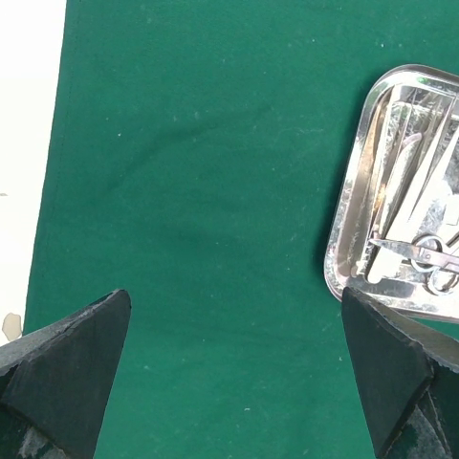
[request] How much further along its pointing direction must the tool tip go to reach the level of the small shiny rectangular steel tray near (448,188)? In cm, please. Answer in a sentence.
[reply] To be level with the small shiny rectangular steel tray near (448,188), the gripper must still advance 11.8 cm.
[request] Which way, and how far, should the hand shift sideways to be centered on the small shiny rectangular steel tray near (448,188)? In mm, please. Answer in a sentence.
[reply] The left-right offset of the small shiny rectangular steel tray near (448,188) with respect to the end effector is 146 mm to the right.
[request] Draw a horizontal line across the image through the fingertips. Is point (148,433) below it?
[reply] Yes.
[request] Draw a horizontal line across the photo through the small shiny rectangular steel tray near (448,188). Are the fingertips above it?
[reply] No.
